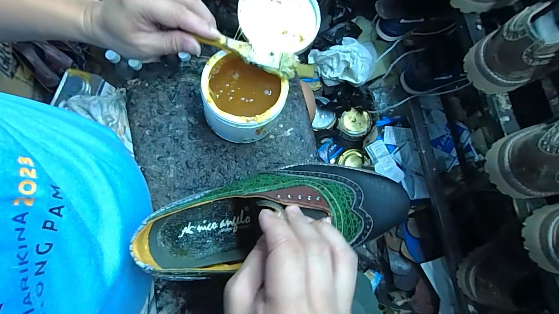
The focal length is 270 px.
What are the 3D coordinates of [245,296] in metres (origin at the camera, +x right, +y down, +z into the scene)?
(-0.022, 0.091, 0.179)

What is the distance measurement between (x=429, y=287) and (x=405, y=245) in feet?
0.365

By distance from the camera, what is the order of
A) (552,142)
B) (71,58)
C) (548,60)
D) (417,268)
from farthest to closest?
(71,58) > (417,268) > (548,60) > (552,142)

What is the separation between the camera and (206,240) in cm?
28.5

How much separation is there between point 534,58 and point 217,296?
0.478 metres

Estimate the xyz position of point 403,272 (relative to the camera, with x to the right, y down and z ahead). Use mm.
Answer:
(325, 303, 720)

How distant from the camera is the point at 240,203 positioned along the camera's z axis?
30.1 centimetres

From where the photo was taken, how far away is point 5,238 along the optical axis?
0.578 feet

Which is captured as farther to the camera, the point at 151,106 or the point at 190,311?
the point at 151,106

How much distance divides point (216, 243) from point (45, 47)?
945 millimetres

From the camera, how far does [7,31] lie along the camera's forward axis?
285 millimetres

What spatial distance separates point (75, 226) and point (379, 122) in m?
0.736

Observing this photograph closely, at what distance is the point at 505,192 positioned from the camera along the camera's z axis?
0.371 metres

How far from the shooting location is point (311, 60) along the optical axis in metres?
0.781

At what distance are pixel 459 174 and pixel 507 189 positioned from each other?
1.283ft

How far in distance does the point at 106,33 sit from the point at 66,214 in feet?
0.660

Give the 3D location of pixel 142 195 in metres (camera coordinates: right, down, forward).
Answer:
(-0.161, 0.045, 0.321)

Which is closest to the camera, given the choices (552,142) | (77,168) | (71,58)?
(77,168)

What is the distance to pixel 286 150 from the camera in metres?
0.405

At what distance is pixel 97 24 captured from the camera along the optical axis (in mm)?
295

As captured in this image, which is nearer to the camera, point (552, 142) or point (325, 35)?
point (552, 142)

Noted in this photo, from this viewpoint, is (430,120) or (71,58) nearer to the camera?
(430,120)

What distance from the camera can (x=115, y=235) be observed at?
26.1 centimetres
